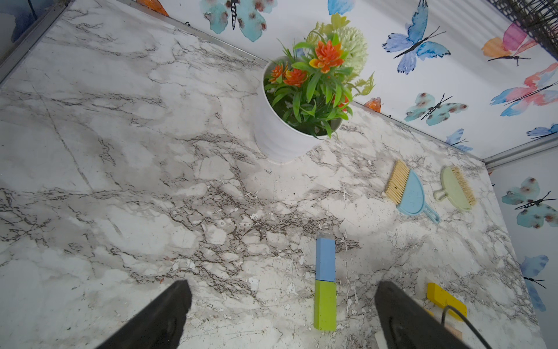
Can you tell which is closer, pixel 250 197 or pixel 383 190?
pixel 250 197

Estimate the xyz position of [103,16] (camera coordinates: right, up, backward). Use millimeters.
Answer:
(-301, 255, -330)

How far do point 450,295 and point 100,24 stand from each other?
783mm

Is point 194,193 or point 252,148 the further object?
point 252,148

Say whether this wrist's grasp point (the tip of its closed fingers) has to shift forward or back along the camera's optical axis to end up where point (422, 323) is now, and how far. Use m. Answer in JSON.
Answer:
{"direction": "back", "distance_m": 0.029}

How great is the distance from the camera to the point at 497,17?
0.351 metres

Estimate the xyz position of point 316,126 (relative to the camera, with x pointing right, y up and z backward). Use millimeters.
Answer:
(46, 63, -258)

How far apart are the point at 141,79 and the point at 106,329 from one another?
324 mm

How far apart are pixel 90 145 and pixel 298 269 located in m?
0.336

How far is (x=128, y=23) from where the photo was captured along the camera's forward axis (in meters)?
0.343

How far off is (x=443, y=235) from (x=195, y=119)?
1.914 feet

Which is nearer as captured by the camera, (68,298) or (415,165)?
(68,298)

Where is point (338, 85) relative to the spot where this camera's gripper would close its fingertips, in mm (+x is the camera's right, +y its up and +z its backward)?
(56, 135, -97)

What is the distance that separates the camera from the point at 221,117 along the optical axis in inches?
13.72

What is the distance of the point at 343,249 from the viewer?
351 millimetres

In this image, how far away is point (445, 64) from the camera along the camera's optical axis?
1.412 ft

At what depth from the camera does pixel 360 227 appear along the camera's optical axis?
0.379 meters

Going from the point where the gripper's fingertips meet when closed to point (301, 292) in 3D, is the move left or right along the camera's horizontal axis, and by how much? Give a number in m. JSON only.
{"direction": "right", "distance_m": 0.030}

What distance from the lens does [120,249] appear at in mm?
238

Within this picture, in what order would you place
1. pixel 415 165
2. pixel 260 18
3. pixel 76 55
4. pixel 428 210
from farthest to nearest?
1. pixel 415 165
2. pixel 428 210
3. pixel 260 18
4. pixel 76 55

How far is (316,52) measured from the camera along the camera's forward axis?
0.186m

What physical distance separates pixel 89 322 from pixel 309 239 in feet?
0.938

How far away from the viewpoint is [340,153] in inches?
16.72

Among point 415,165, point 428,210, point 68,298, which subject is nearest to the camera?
point 68,298

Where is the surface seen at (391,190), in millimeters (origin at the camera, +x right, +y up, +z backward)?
(244, -26, -434)

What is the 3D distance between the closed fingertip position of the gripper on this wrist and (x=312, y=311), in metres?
0.249
